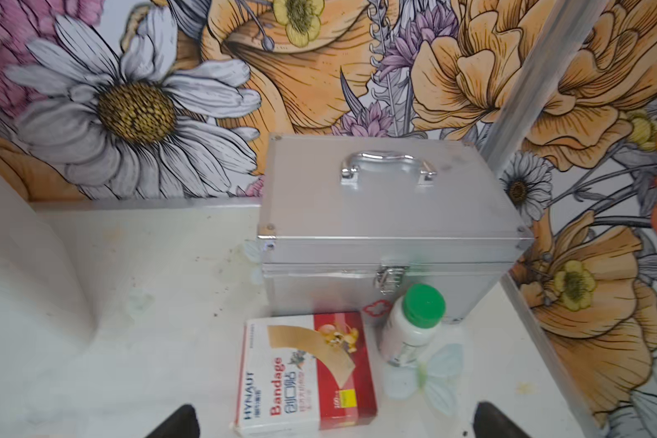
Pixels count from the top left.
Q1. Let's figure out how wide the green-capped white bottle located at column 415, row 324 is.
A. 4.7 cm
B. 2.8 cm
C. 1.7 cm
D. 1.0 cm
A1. A.

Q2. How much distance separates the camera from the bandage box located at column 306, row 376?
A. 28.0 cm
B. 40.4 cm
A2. A.

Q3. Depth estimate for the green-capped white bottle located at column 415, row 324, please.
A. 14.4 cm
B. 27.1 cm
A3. B.

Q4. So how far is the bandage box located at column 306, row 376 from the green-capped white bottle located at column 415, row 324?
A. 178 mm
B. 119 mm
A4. B.

